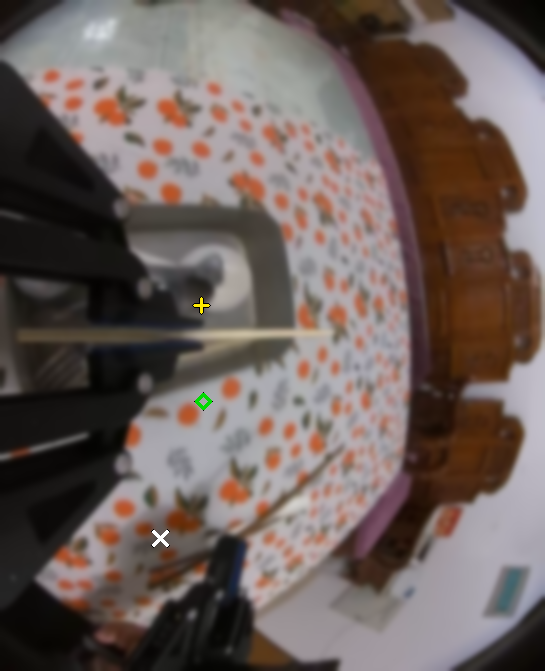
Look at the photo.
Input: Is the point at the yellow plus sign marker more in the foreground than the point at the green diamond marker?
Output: Yes.
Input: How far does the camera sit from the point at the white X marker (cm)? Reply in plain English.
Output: About 18.9 cm.
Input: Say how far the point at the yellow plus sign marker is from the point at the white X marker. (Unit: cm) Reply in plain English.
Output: 23.8 cm
